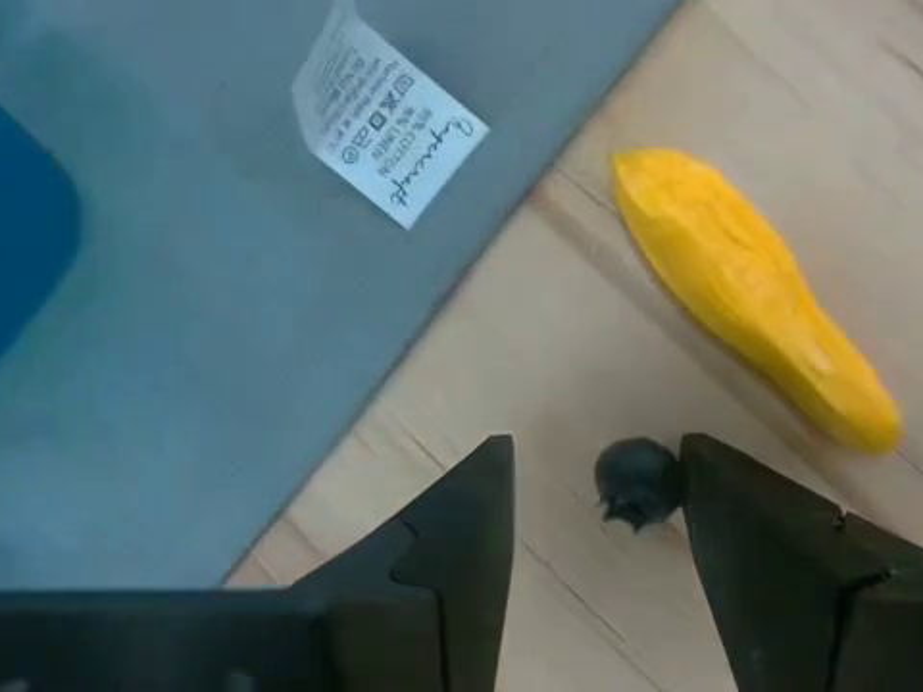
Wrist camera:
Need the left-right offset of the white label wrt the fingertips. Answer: 4.1 centimeters to the left
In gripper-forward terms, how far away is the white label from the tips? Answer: 3.4 centimeters
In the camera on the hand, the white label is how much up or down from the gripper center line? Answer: 5.6 centimeters up
